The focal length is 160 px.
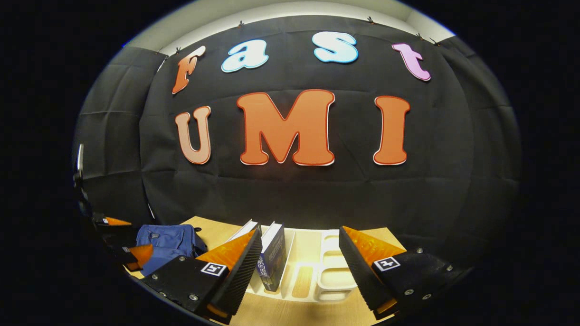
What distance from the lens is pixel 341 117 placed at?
49.6 cm

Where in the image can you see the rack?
(333,285)

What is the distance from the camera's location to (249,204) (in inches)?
26.55

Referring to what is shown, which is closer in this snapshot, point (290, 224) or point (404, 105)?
point (404, 105)

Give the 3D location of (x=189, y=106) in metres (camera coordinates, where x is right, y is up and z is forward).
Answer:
(-0.521, 0.335, 0.612)

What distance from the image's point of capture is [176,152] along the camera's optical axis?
71.9 centimetres

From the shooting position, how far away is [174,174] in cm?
76.4

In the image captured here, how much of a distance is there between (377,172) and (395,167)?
86 millimetres

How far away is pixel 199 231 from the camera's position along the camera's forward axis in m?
0.63

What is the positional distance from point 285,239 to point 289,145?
14.60 inches

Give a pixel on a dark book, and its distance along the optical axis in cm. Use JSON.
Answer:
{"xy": [272, 255], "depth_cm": 32.6}

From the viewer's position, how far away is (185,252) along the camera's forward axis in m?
0.35

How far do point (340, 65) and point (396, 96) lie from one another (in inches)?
10.12

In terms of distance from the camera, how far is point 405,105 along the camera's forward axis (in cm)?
42.7

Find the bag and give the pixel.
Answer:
[167,245]

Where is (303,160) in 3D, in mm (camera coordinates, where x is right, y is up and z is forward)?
(49, 10, 557)

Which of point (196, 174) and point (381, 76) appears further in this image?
point (196, 174)

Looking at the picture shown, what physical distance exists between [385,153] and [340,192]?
0.25 meters

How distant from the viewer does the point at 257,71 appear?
517mm
